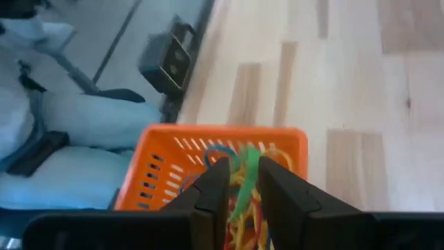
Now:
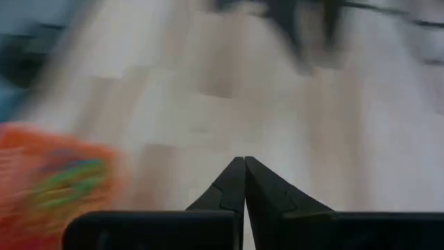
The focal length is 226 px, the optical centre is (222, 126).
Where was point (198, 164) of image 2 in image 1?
[413, 154]
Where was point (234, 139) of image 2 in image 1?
out of view
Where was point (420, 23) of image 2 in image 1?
out of view
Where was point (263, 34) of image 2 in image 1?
out of view
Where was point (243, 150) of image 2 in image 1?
out of view
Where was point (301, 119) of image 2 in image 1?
out of view
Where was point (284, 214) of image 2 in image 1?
on the gripper
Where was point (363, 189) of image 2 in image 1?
out of view
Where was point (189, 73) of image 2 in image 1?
[346, 36]
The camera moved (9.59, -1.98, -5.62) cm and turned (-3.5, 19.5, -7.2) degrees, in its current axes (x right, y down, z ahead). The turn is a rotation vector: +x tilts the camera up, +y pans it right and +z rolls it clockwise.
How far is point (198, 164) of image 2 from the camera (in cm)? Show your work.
Same point in image 1: (413, 154)
Lens distortion: small
With the camera's turn undone = (413, 154) rotated by (3.5, -19.5, 7.2) degrees = (304, 151)
Parallax in x = 304 - 198 = 106 px
Pixels from centre = 304 - 222 = 82 px
Depth = (focal length · move right - pixels from centre · move ahead) / parallax = (226 · 9.59 - 82 · (-5.62)) / 106 = (2167.34 - (-460.84)) / 106 = 2628.18 / 106 = 24.8 cm
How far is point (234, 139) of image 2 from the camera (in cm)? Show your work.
Same point in image 1: out of view, so can't triangulate
Depth by eye ≈ 25.8 cm
